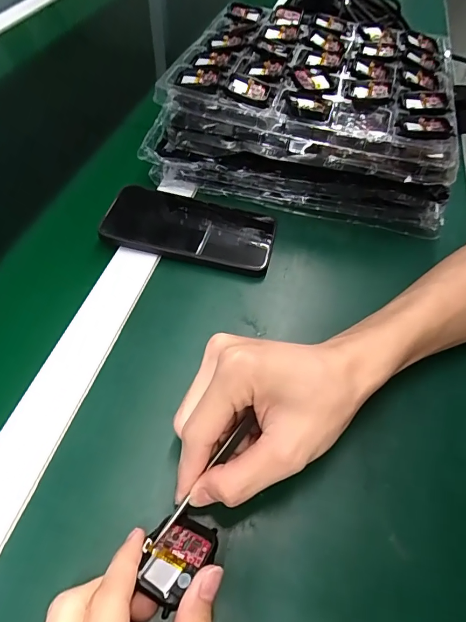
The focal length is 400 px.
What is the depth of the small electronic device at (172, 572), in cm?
22.7
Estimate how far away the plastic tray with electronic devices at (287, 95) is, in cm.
44.0
